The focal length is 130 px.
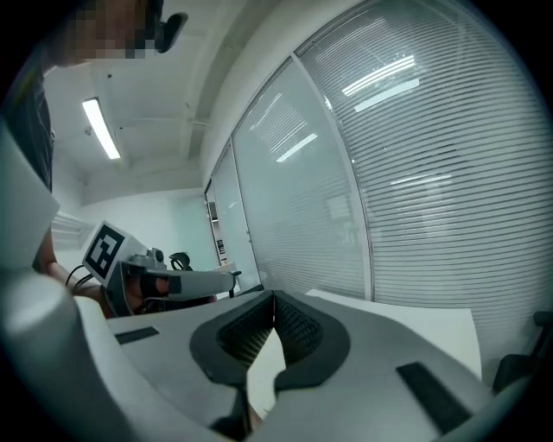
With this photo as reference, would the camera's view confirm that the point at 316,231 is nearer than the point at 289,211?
Yes

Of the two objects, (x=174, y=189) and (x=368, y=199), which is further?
(x=174, y=189)

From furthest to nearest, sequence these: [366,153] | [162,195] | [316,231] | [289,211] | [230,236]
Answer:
1. [162,195]
2. [230,236]
3. [289,211]
4. [316,231]
5. [366,153]

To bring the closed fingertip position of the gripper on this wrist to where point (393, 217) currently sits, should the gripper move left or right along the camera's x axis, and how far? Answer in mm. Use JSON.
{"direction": "right", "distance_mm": 467}

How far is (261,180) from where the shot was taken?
1030 millimetres

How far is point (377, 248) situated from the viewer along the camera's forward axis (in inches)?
19.01

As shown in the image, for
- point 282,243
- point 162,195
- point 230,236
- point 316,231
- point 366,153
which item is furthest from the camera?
point 162,195

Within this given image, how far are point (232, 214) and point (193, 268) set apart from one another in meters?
1.777

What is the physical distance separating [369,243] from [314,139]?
1.928 feet

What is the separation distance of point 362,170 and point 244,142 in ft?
3.653

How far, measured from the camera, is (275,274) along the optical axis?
1.088 meters

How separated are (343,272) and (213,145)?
93.54 inches

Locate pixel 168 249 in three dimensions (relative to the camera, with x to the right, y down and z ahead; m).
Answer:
(-2.192, 0.551, 2.154)

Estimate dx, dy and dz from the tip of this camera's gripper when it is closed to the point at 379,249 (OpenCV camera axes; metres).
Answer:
(0.450, 0.069, 0.368)

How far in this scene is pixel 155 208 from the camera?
7.056 ft

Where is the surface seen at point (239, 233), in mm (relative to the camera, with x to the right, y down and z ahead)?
(-435, 138, 1485)

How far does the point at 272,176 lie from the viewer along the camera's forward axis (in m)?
0.920

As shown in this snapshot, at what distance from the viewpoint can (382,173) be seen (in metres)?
0.423

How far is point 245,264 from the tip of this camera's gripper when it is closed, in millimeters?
1516

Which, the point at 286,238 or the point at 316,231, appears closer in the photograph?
the point at 316,231

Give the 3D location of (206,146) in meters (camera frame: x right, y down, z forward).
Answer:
(-1.374, -1.478, 2.174)

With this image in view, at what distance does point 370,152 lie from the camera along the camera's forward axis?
44.1cm

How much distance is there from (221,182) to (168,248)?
5.983 ft

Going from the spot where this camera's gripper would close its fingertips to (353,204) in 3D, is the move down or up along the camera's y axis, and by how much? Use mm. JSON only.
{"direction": "up", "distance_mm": 132}

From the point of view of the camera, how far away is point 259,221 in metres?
1.134

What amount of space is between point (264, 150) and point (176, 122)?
7.669ft

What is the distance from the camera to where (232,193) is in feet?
4.945
